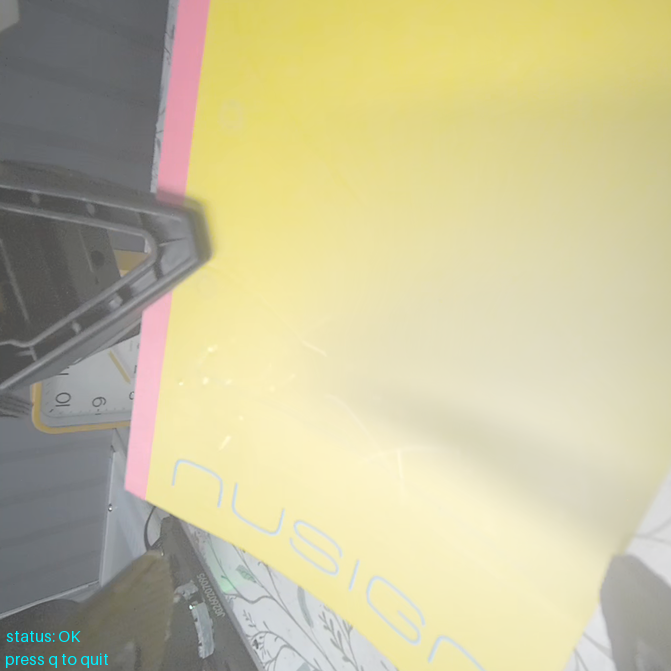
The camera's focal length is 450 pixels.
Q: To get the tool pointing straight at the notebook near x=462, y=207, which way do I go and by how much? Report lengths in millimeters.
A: 15 mm right and 64 mm up, roughly.
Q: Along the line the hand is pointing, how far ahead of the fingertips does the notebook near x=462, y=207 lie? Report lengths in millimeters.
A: Looks like 38 mm.
